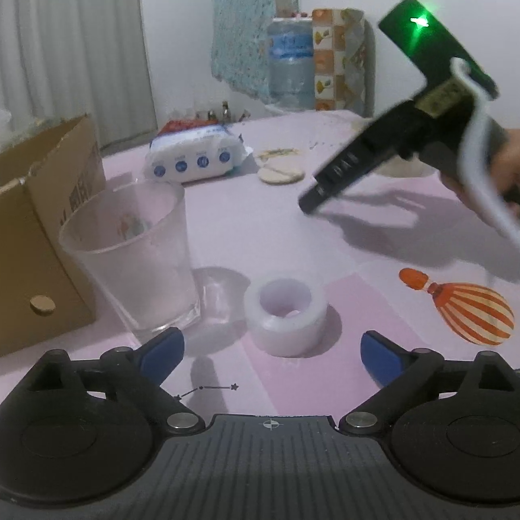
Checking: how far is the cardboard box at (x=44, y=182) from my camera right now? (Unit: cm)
about 14.2 centimeters
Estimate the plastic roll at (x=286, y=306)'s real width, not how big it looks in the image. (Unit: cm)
about 4.2 centimeters
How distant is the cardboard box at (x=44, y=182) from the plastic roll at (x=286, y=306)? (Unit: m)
about 0.171 meters
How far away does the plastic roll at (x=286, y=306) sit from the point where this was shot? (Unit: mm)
about 181 millimeters
